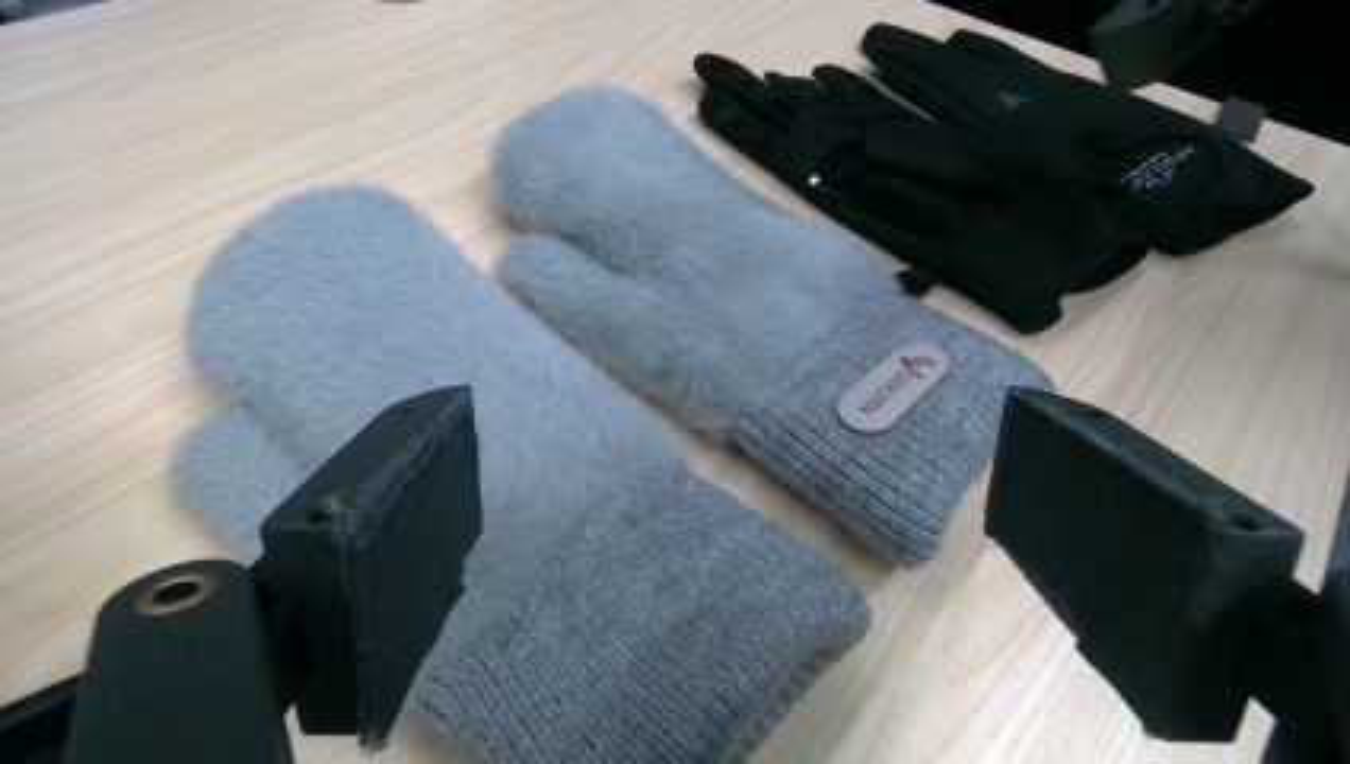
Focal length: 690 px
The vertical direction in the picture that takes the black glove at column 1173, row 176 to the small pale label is down.
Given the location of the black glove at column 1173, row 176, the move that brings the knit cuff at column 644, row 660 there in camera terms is 9.0 inches to the right, 5.8 inches up and 6.6 inches forward.
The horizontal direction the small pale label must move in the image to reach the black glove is right.
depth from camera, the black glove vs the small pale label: farther
